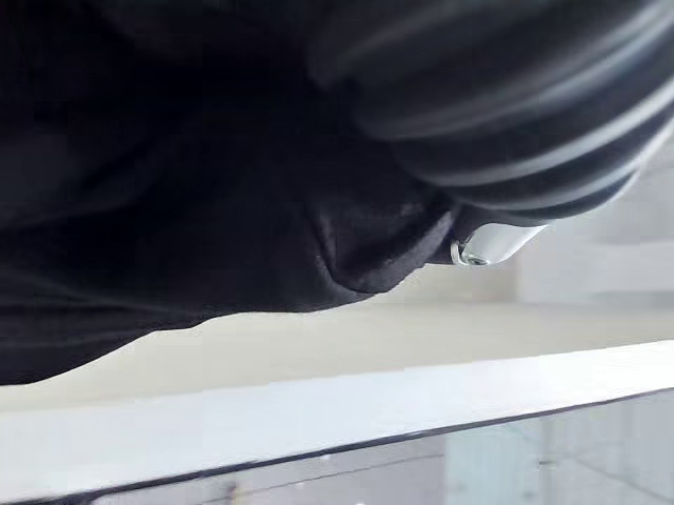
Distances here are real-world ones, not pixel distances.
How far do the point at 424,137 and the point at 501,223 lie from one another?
3.1cm

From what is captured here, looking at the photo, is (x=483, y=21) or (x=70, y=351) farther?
(x=70, y=351)

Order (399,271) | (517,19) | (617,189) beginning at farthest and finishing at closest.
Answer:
(399,271) → (617,189) → (517,19)

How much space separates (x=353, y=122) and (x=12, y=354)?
9.8 cm

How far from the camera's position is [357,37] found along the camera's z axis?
0.155ft

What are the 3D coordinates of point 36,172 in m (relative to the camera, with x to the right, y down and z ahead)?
(-0.052, -0.016, 0.053)

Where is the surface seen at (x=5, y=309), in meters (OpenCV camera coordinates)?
(-0.071, 0.010, 0.066)

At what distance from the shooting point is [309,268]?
0.244 ft

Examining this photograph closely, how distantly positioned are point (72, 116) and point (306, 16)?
4.1cm

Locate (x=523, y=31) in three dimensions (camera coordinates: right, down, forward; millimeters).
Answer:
(24, -30, 41)

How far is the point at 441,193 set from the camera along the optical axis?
0.07 m

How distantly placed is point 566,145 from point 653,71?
0.01 meters

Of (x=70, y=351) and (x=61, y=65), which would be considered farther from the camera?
(x=70, y=351)

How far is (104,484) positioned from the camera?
277mm

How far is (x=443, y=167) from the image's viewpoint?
65 mm

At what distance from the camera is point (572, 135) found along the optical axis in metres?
0.05

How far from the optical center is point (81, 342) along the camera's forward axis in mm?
85

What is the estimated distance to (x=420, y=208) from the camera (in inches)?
3.03

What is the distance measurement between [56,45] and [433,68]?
56mm

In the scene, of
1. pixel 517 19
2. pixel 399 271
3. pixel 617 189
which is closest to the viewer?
pixel 517 19

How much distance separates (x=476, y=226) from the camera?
8.0 centimetres
